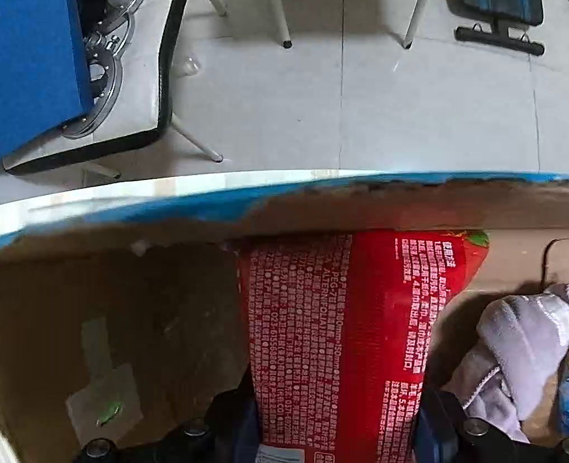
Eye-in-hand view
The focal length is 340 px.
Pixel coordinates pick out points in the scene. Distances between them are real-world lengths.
The direct distance between pixel [319, 239] and pixel [194, 258] works out to 3 inches.
The direct distance between pixel [561, 367] and the red pack at pixel [342, 356] works out to 6 inches.
The direct distance between pixel [64, 258] and pixel [445, 284] works out to 5 inches.
Taking the red pack at pixel [342, 356] as the reference, pixel [194, 258] is farther away by 3 inches.
From the viewpoint of this photo, pixel [561, 367] is 5 inches away.
From where the picture was taken, pixel [226, 396] is about 4 inches away.
The camera depth at pixel [59, 346] is 4 inches.
